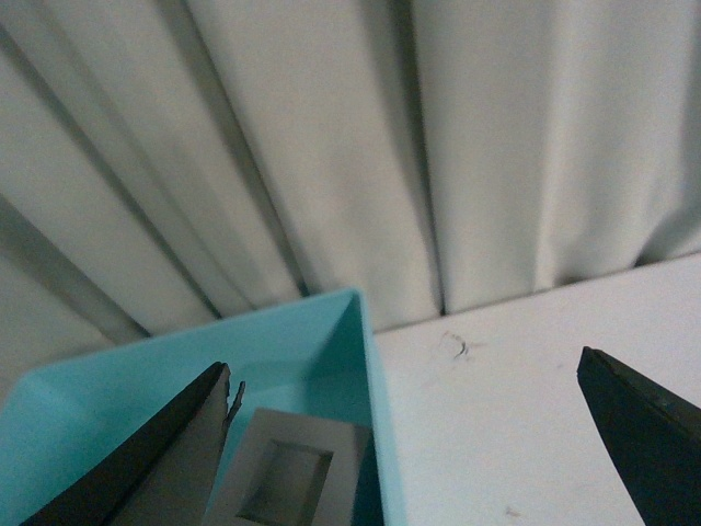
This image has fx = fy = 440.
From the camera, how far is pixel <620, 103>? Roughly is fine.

28 cm

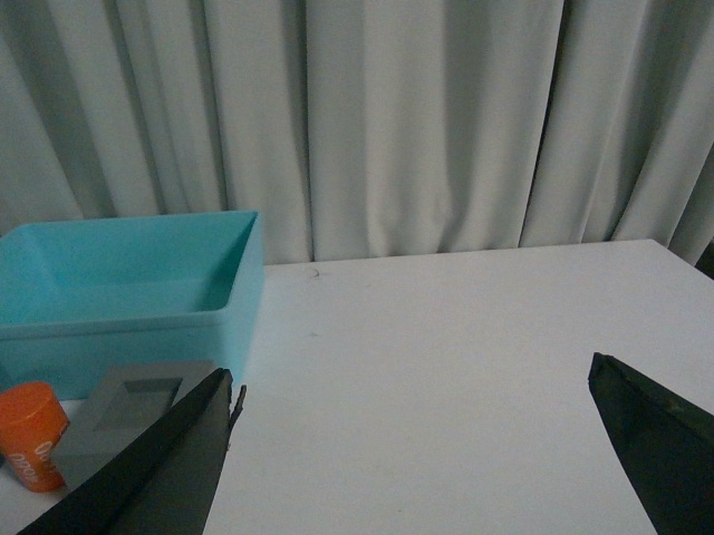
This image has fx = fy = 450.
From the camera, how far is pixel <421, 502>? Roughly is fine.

35 cm

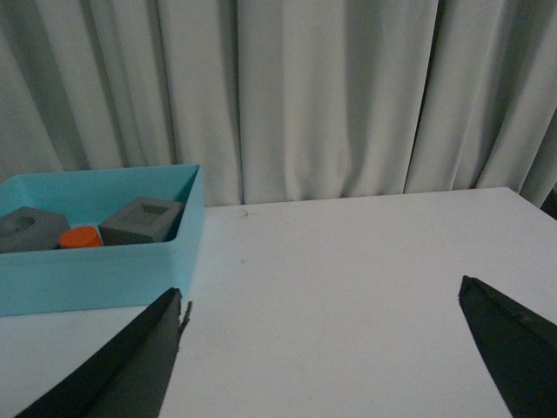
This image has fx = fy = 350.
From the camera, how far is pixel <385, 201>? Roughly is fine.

68 cm

